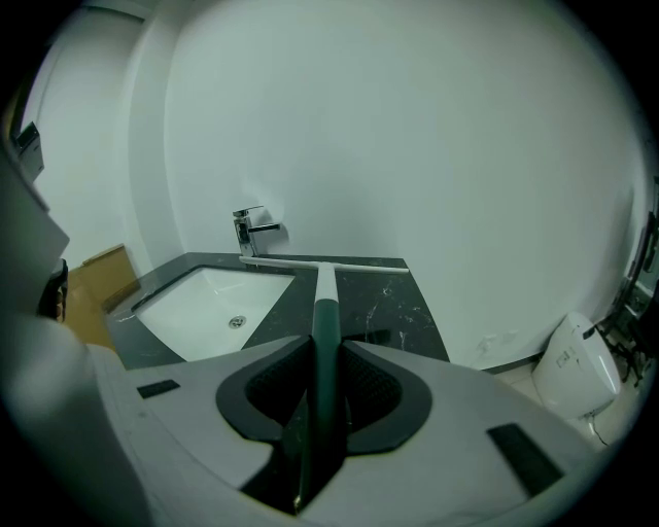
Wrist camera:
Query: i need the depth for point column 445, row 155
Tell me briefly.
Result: In this image, the depth of point column 445, row 155 is roughly 30.1 centimetres.
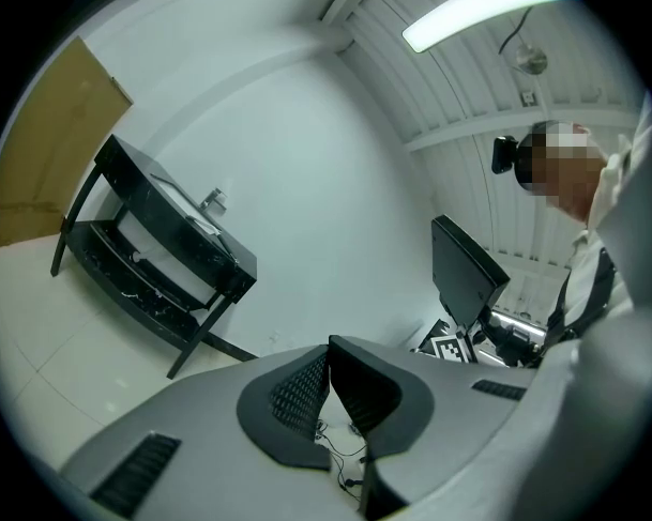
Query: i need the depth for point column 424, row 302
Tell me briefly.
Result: In this image, the depth of point column 424, row 302 is roughly 216.2 centimetres.
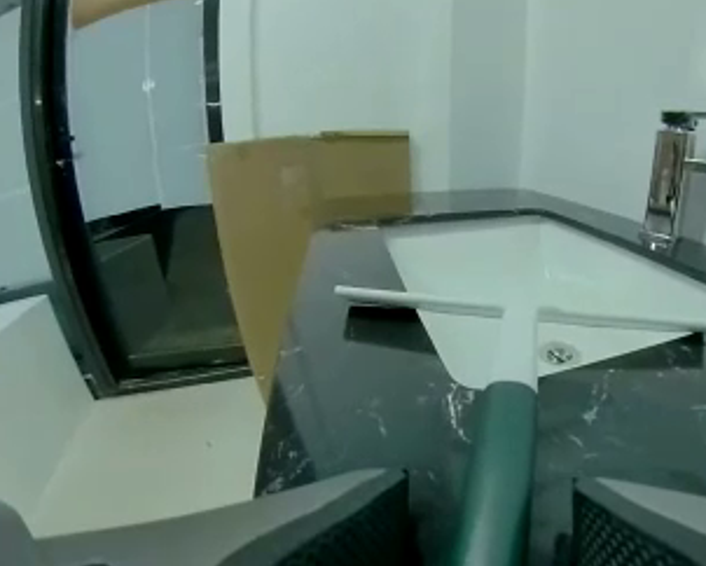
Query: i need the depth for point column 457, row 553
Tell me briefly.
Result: In this image, the depth of point column 457, row 553 is roughly 8.4 centimetres.
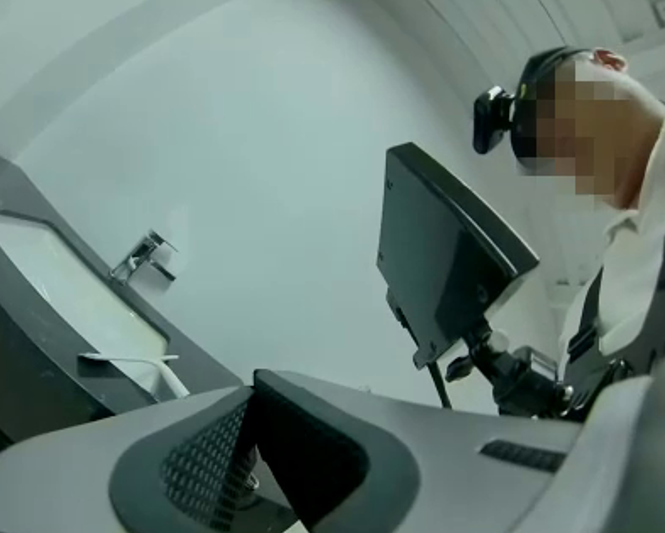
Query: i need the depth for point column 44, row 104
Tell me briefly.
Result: In this image, the depth of point column 44, row 104 is roughly 31.9 centimetres.
